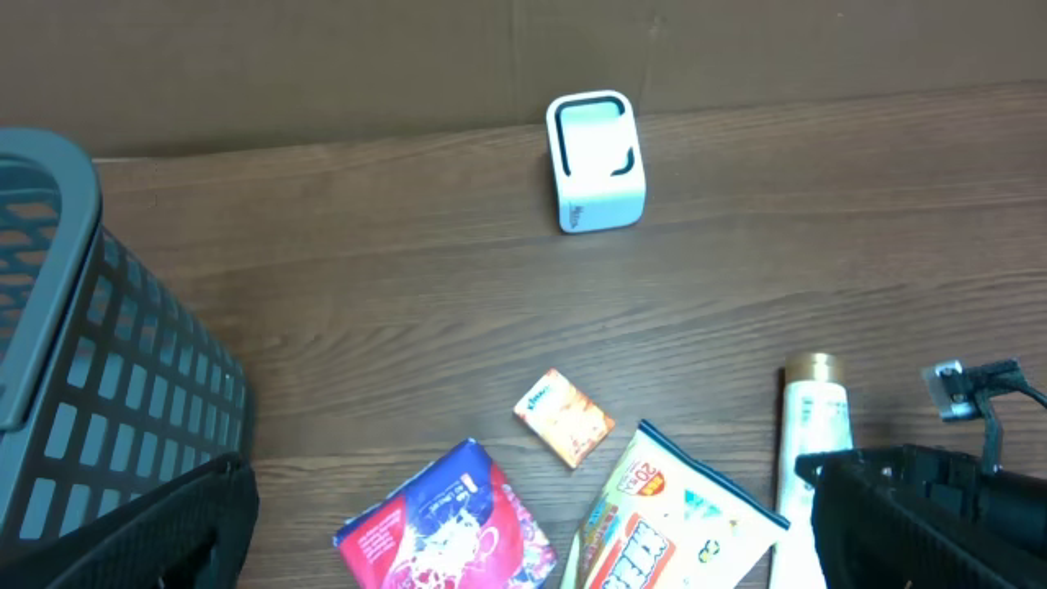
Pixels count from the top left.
**Judging by the image, how wide do you think the small orange box at <563, 416> is? Reply in plain English.**
roughly 2.2 in

**Is the red pouch at <450, 524> or the small orange box at <563, 416> the nearer one? Reply in plain English.**
The red pouch is the nearer one.

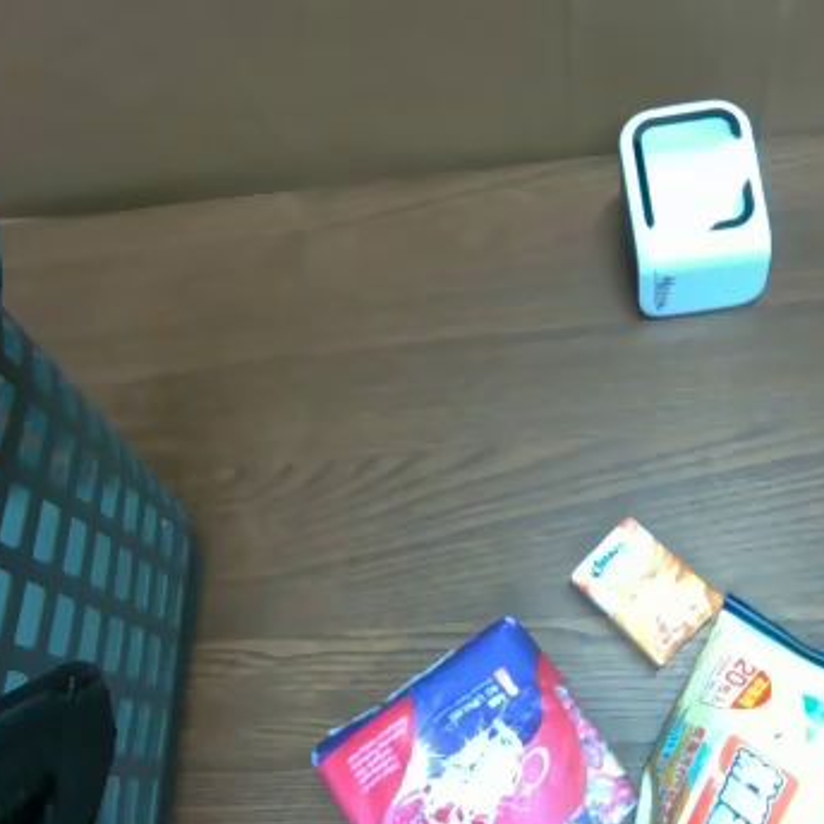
**Judging by the image, how wide do you think the small orange packet at <647, 588> is? Reply in plain English.**
roughly 2.9 in

